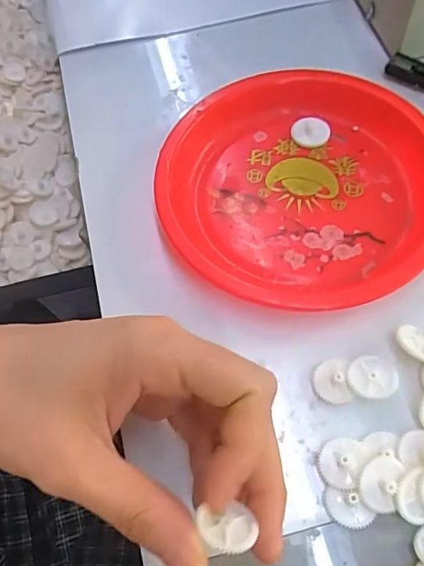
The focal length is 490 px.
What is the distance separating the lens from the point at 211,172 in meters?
0.289

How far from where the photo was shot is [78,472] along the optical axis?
0.514 feet

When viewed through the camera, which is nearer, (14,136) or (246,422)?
(246,422)

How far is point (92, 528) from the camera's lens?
0.945 ft

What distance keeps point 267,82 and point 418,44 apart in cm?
10.4

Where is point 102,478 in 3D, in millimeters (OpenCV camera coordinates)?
(-36, 64, 157)

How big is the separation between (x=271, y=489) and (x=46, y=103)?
47.5 cm

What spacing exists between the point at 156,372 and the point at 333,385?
0.096m

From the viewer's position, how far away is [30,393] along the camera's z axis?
0.163 meters

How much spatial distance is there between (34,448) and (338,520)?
0.407ft

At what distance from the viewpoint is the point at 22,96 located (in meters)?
0.530

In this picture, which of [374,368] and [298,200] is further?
[298,200]

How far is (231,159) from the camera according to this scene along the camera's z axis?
11.49 inches

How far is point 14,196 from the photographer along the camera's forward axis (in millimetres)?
444

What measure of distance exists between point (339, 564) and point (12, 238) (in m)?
0.377

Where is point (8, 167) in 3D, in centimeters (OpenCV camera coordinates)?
(-18.8, -10.6, 46.5)

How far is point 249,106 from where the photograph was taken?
0.975 feet

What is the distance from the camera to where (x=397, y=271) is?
0.229m

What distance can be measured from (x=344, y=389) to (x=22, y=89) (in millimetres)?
483

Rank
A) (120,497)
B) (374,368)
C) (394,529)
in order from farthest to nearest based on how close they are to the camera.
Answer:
(374,368) → (394,529) → (120,497)

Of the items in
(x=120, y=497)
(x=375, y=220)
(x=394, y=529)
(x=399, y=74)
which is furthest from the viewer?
(x=399, y=74)

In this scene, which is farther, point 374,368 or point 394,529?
point 374,368

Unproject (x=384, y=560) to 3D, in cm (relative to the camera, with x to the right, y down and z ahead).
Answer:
(6.9, 11.0, 18.7)
